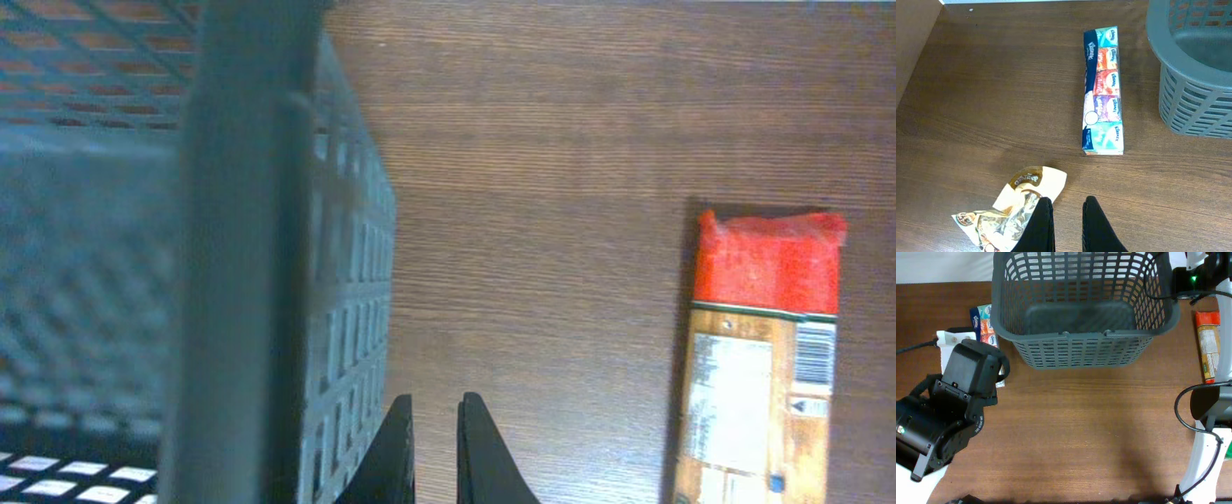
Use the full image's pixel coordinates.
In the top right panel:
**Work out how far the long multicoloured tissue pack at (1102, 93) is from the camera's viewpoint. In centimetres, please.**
44.2 centimetres

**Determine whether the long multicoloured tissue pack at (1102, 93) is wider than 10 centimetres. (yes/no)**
no

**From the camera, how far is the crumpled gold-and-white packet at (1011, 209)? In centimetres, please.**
41.4 centimetres

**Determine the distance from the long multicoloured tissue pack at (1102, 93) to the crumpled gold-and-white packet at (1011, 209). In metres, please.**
0.270 metres

